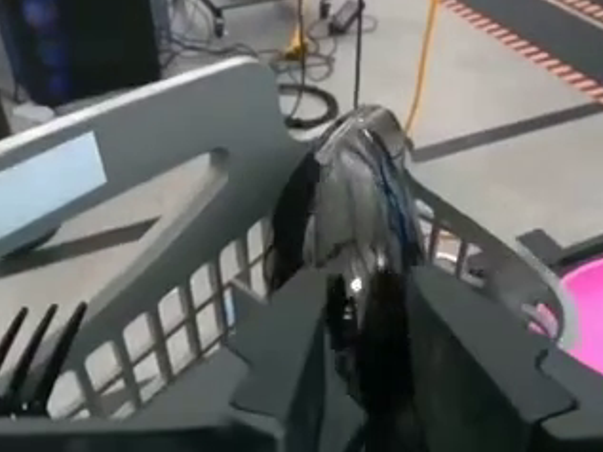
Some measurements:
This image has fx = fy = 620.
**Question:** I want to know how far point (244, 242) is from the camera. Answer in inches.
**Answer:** 6.9 inches

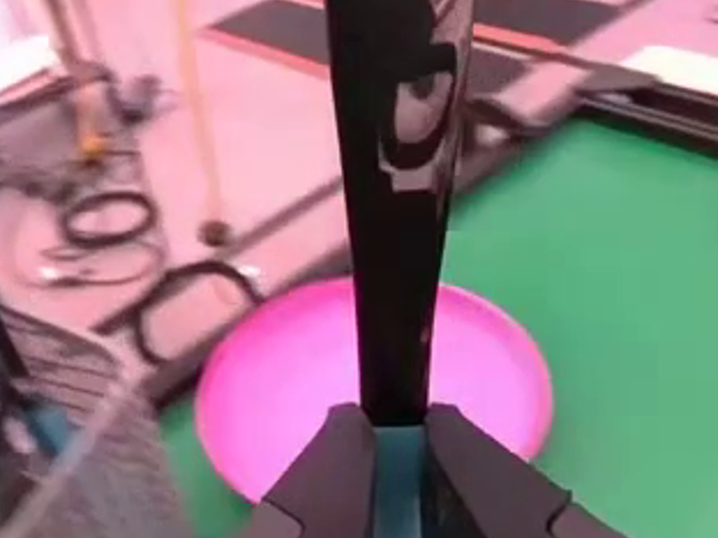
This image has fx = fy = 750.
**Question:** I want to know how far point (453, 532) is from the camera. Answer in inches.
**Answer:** 3.2 inches

